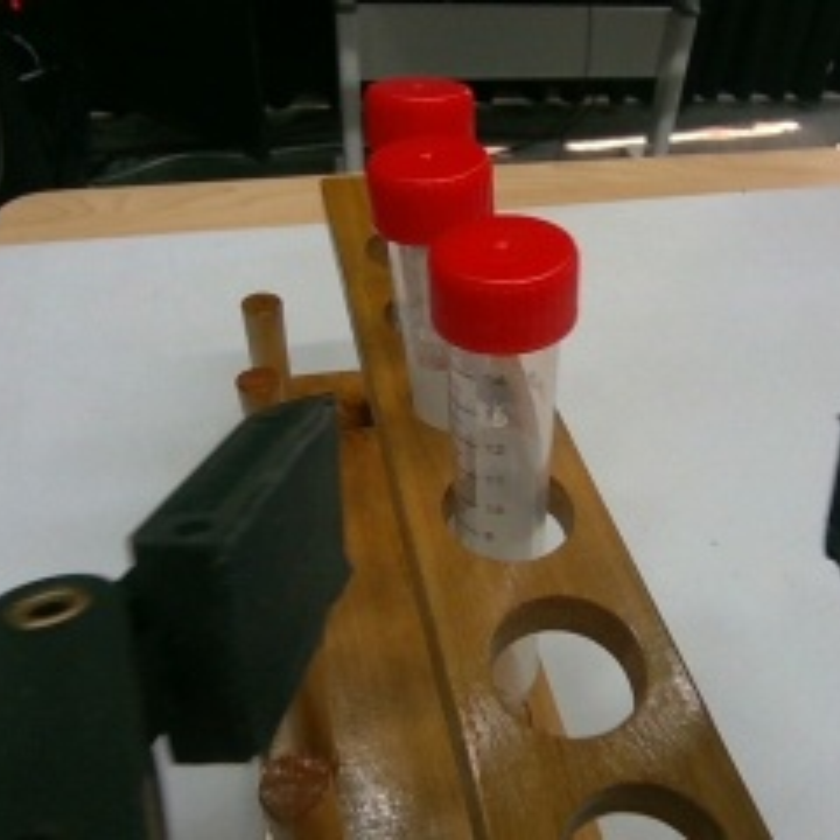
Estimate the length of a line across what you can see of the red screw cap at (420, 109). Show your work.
Actual size ≈ 2.1 cm
Edge pixels: (364, 115), (471, 104)
Size in pixels = √((471 - 364)² + (115 - 104)²) = 108 px
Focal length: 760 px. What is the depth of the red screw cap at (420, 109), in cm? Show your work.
Depth = focal length × actual size / size in pixels = 760 × 2.1 / 108 = 14.8 cm
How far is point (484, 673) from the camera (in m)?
0.107
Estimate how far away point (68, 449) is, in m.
0.246
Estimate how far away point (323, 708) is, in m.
0.169
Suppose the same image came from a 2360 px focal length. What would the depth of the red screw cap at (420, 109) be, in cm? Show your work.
Depth = focal length × actual size / size in pixels = 2360 × 2.1 / 108 = 45.9 cm
